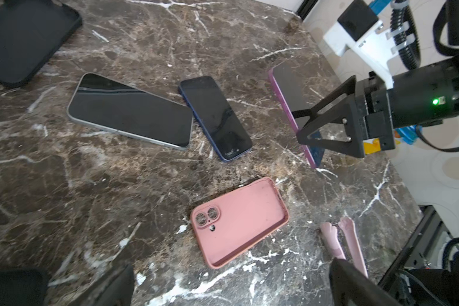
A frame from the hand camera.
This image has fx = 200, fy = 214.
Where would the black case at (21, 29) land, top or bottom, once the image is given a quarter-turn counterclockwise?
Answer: bottom
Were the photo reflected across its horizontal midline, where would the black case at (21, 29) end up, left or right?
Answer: left
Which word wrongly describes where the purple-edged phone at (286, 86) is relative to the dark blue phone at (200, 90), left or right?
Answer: left
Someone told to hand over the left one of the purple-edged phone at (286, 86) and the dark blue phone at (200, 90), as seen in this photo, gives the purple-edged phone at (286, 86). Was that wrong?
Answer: yes
